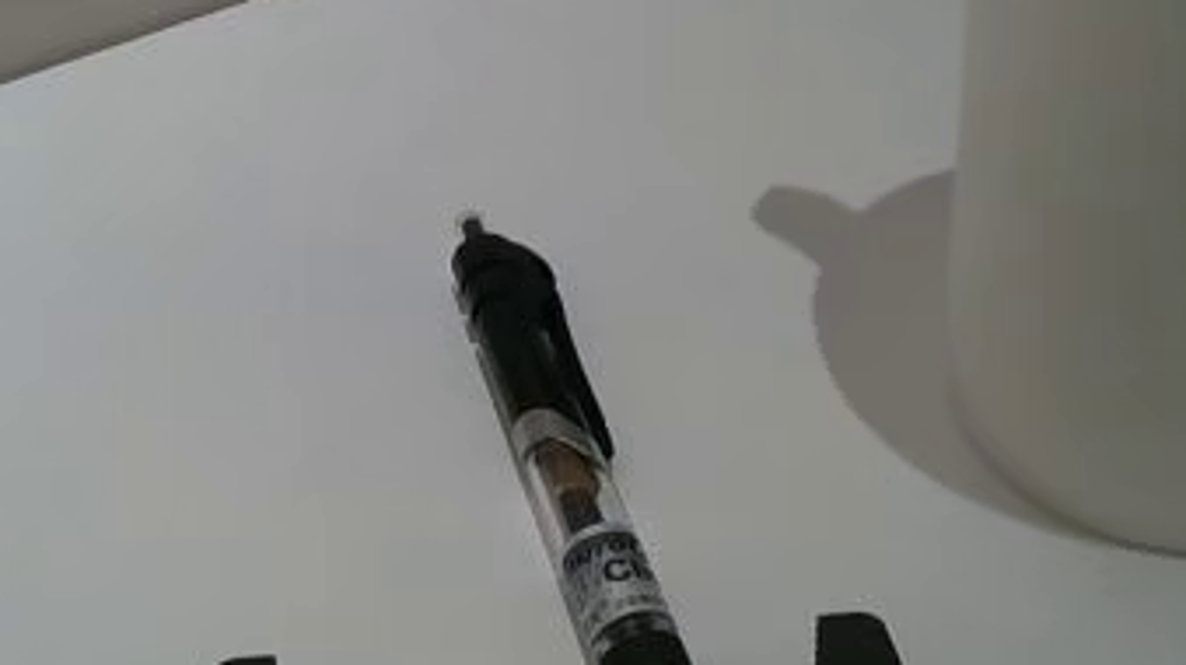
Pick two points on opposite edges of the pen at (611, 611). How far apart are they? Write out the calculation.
Actual span ≈ 1.3 cm
Opposite edges: (572, 626), (661, 593)
Span in pixels = √((661 - 572)² + (626 - 593)²) = 95 px
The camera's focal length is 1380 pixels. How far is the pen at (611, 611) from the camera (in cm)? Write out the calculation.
Depth = focal length × actual span / span in pixels = 1380 × 1.3 / 95 = 18.9 cm
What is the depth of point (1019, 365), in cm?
19.9
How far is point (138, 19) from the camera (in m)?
0.317
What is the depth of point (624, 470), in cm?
22.4
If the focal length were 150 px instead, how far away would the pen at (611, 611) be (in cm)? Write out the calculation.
Depth = focal length × actual span / span in pixels = 150 × 1.3 / 95 = 2.1 cm
